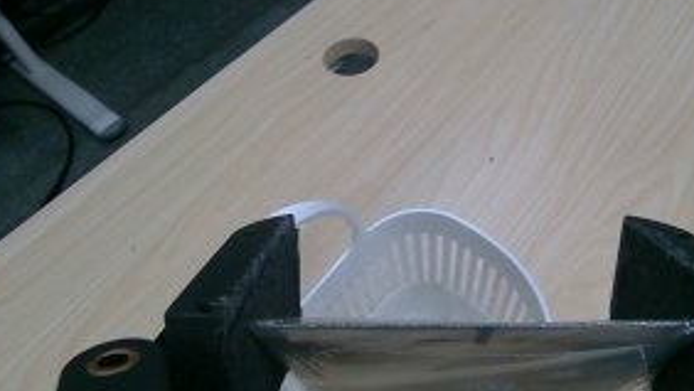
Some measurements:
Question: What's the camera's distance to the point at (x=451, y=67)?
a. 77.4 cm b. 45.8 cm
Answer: b. 45.8 cm

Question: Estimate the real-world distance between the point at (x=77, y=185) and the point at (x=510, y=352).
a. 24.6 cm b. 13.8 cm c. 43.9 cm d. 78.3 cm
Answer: c. 43.9 cm

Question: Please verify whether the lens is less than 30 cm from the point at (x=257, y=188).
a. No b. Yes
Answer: a. No

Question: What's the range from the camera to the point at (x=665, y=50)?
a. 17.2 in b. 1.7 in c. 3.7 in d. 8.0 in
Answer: a. 17.2 in

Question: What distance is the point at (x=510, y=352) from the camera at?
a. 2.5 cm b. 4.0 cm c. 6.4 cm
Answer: c. 6.4 cm

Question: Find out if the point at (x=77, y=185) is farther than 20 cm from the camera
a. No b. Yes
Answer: b. Yes

